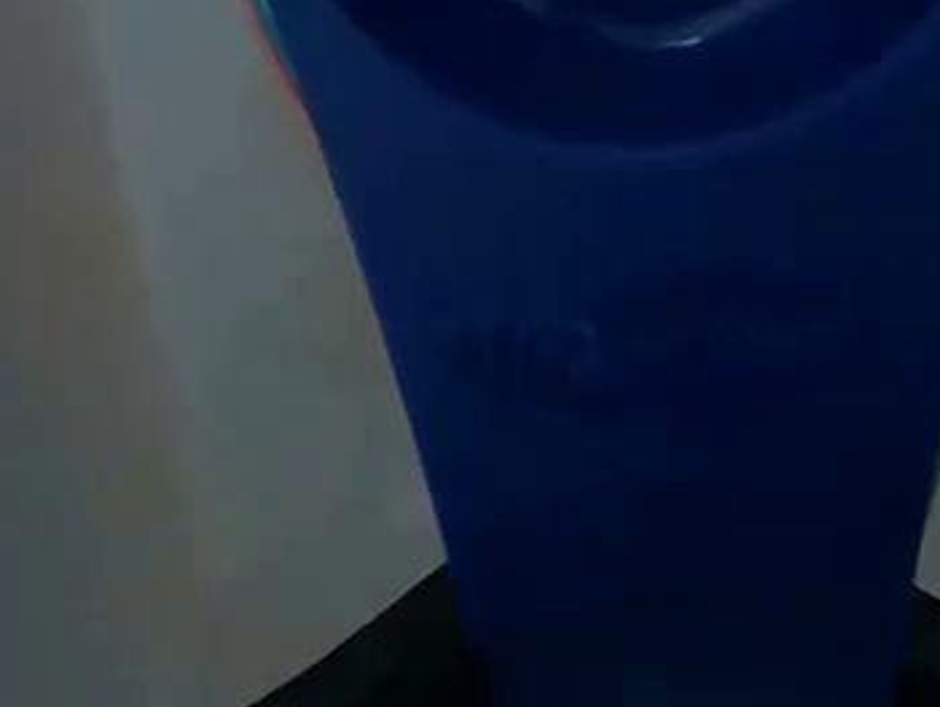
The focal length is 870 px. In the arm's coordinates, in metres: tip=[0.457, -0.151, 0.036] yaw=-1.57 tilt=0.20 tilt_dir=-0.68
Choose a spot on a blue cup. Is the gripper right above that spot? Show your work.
Blue cup: pixel (662, 501)
Spot straight below the gripper: (666, 576)
Offset right in the picture ≈ -0.010 m
Offset up in the picture ≈ 0.022 m
Picture right, in the arm's axes = (cos(yaw), sin(yaw)) = (cos(-1.57), sin(-1.57)) = (0.001, -1.000)
Picture up, in the arm's axes = (-sin(yaw), cos(yaw)) = (1.000, 0.001)
Move = offset right × picture right + offset up × picture up = -0.010 × (0.001, -1.000) + 0.022 × (1.000, 0.001) = (0.022, 0.010) m
New position = tip + move = (0.457, -0.151) + (0.022, 0.010) = (0.479, -0.141) m
Distance to move = √(0.022² + 0.010²) = 0.024 m
Lined up (within 0.02 m)? 0.024 ≥ 0.02, so no
